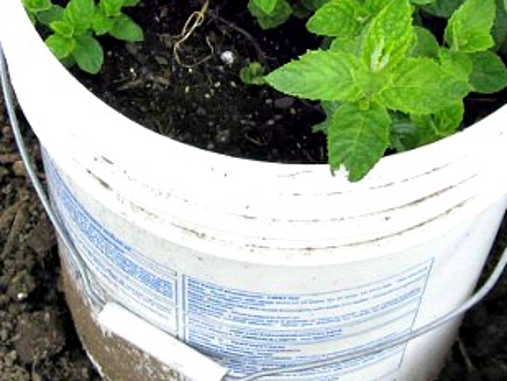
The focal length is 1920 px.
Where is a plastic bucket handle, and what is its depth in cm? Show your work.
Position in the image: (205, 363)
Edges: (73, 260), (486, 294)
Span in pixels = √((486 − 73)² + (294 − 260)²) = 414 px
Actual span ≈ 23.6 cm
Depth = focal length × actual span / span in pixels = 1920 × 23.6 / 414 = 109.4 cm
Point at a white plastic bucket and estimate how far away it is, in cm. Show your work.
Position in the image: (263, 225)
Edges: (0, 41), (453, 330)
Span in pixels = √((453 − 0)² + (330 − 41)²) = 537 px
Actual span ≈ 28.7 cm
Depth = focal length × actual span / span in pixels = 1920 × 28.7 / 537 = 102.6 cm
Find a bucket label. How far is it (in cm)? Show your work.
Position in the image: (260, 322)
Edges: (69, 234), (394, 371)
Span in pixels = √((394 − 69)² + (371 − 234)²) = 353 px
Actual span ≈ 19.7 cm
Depth = focal length × actual span / span in pixels = 1920 × 19.7 / 353 = 107.2 cm
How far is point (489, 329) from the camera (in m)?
1.28
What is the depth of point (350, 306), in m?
1.04
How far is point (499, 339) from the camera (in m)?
1.28
